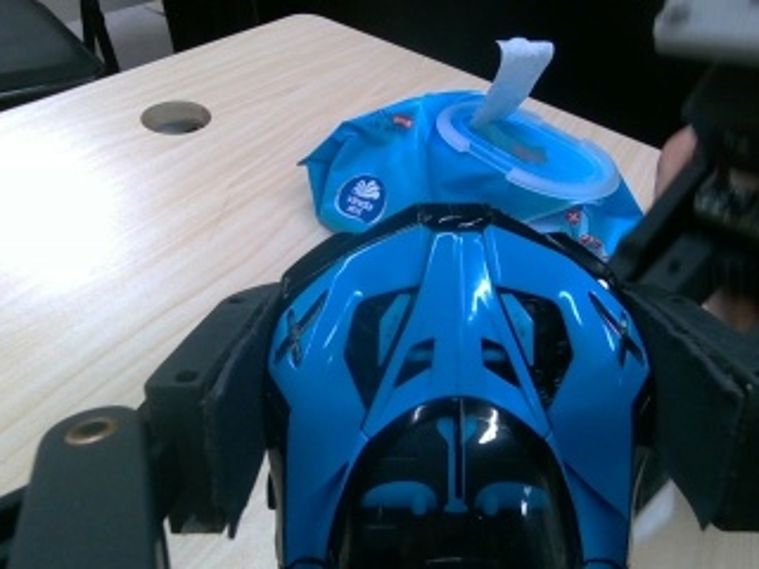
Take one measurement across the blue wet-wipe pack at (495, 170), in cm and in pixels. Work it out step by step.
Real span ≈ 17.3 cm
Opposite edges: (315, 153), (624, 183)
Apparent span = √((624 − 315)² + (183 − 153)²) = 310 px
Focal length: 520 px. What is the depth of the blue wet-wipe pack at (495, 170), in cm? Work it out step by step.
Depth = focal length × real span ÷ apparent span = 520 × 17.3 ÷ 310 = 29.0 cm
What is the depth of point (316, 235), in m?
0.32
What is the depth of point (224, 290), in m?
0.28
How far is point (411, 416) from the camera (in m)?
0.07
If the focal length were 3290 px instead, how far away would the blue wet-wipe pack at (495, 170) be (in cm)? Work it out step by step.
Depth = focal length × real span ÷ apparent span = 3290 × 17.3 ÷ 310 = 183.6 cm
